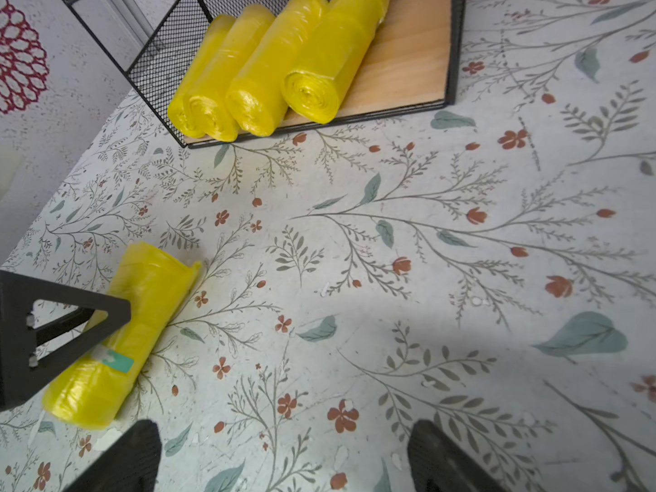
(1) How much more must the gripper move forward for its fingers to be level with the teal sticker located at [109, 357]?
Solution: 10.4 centimeters
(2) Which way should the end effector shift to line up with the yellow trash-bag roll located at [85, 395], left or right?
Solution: Left
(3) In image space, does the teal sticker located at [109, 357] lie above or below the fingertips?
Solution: Above
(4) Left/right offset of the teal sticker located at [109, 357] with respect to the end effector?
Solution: Left by 12.6 centimeters
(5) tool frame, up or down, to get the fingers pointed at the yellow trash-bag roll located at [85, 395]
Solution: Down
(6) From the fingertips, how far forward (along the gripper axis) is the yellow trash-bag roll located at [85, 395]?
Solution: 8.8 centimeters
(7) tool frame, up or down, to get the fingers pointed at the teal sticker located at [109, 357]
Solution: Down
